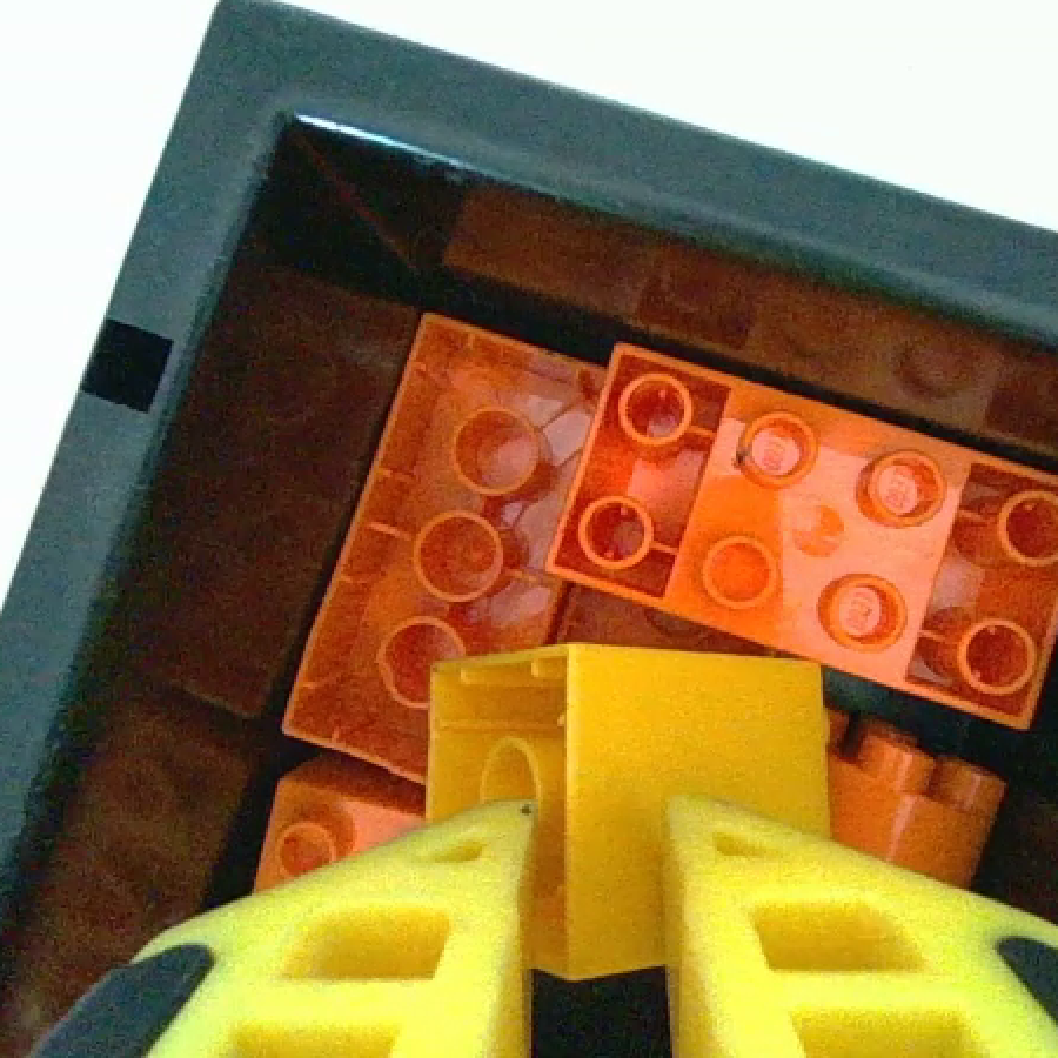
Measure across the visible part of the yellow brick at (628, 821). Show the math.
True size ≈ 3.0 cm
Endpoints: (628, 647), (628, 972)
Apparent size = 972 - 647 = 325 px
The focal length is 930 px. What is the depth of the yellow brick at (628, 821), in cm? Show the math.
Distance = focal length · true size / apparent size = 930 · 3.0 / 325 = 8.6 cm
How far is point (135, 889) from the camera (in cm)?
10.3
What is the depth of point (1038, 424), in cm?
10.1
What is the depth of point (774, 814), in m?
0.10
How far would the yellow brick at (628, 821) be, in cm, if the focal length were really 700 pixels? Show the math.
Distance = focal length · true size / apparent size = 700 · 3.0 / 325 = 6.5 cm
